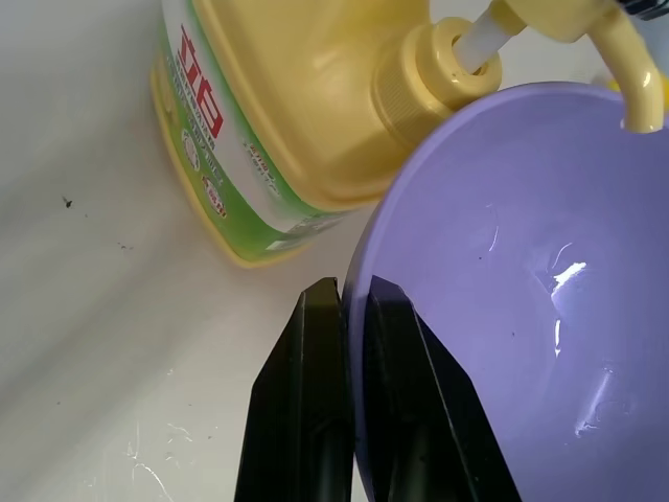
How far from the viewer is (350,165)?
0.450ft

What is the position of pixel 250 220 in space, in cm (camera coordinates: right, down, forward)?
(-3.7, -1.4, 19.6)

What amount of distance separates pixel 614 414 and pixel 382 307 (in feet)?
0.418

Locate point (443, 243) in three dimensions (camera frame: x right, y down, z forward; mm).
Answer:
(35, -2, 127)

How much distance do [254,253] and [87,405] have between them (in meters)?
0.120

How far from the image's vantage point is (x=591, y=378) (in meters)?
0.149

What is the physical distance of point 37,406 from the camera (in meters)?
0.208

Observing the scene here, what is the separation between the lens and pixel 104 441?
218 millimetres

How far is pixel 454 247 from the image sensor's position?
0.425ft

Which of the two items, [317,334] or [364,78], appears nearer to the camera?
[317,334]

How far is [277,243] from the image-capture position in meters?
0.210

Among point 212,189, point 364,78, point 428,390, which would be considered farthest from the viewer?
point 212,189

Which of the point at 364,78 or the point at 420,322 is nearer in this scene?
the point at 420,322

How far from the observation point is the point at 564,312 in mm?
147

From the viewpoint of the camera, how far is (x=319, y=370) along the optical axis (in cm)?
6.5

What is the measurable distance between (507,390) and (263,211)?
0.386ft

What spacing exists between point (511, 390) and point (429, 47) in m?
0.115

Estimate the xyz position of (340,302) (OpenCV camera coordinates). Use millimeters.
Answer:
(2, 10, 77)

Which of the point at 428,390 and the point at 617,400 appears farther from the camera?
the point at 617,400

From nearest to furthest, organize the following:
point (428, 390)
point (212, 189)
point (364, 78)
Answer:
point (428, 390) < point (364, 78) < point (212, 189)

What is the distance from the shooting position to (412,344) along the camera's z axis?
6.9cm

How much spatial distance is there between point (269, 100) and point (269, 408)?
10.2 cm

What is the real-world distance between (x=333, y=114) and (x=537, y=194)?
0.071 meters
